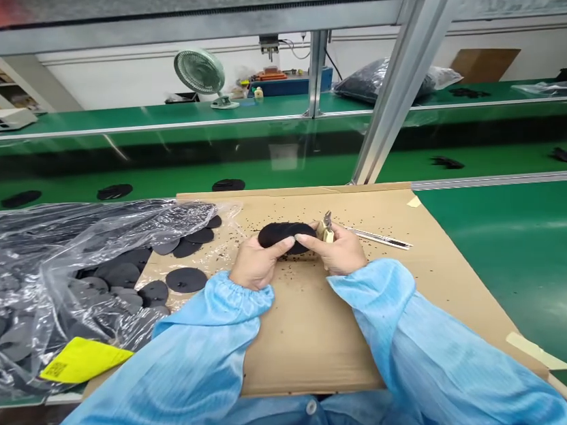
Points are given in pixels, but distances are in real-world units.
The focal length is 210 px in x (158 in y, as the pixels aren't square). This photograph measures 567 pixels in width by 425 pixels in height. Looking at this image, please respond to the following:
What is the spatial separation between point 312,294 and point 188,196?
1.253 ft

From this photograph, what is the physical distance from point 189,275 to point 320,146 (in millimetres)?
1489

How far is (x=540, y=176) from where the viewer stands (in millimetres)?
504

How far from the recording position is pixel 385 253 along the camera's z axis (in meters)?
0.39

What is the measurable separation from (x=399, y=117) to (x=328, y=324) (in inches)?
17.29

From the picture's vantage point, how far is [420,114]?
1.10 meters

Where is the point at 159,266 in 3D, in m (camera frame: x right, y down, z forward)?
(-0.225, 0.130, 0.385)

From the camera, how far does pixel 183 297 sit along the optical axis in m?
0.34

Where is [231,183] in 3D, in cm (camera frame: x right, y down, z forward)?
(-14.1, -10.6, 56.9)

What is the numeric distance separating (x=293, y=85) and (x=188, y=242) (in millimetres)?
1391

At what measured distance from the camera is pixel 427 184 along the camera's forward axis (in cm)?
45.6

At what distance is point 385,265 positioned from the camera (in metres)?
0.28

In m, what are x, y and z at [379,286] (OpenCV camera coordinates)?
(0.118, 0.121, 0.270)

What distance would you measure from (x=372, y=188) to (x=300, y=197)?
0.17 m

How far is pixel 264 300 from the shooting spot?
0.29 meters

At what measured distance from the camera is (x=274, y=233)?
32.1cm

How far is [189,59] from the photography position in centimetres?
85.7
